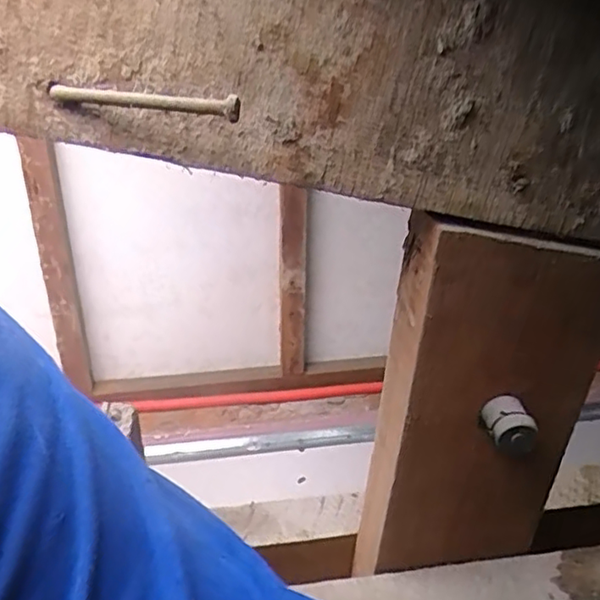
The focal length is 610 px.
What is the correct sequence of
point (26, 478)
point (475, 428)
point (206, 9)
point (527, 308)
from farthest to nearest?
point (475, 428)
point (527, 308)
point (206, 9)
point (26, 478)

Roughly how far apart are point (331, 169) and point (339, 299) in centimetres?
100.6

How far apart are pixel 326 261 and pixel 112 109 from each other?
38.80 inches

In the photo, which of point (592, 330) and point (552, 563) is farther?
point (552, 563)

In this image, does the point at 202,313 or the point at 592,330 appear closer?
the point at 592,330

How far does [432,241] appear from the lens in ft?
0.976

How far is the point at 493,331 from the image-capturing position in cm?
32.6

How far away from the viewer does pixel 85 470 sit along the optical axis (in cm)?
15.5

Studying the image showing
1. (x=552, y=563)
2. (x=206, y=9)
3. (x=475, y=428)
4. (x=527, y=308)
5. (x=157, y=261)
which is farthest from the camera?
(x=157, y=261)

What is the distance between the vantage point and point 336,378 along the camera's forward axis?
1.281 m

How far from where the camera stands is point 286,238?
112.2 cm

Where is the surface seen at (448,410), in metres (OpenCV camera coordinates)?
(0.087, 0.065, 0.355)

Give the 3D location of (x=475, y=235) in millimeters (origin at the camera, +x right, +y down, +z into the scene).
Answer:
(86, -32, 295)

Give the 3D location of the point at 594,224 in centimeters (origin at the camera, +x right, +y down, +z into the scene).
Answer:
(14.8, -3.8, 30.4)

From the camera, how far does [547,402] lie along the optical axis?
1.167 feet

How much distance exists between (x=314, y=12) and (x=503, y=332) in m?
0.188

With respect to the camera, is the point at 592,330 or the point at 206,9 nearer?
the point at 206,9

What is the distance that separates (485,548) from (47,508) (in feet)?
1.197

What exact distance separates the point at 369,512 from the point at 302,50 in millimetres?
295

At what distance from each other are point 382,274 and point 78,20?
92.8 cm

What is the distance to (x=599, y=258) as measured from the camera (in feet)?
1.028

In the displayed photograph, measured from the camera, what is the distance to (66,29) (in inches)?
9.06

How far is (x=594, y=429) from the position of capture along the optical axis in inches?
51.60
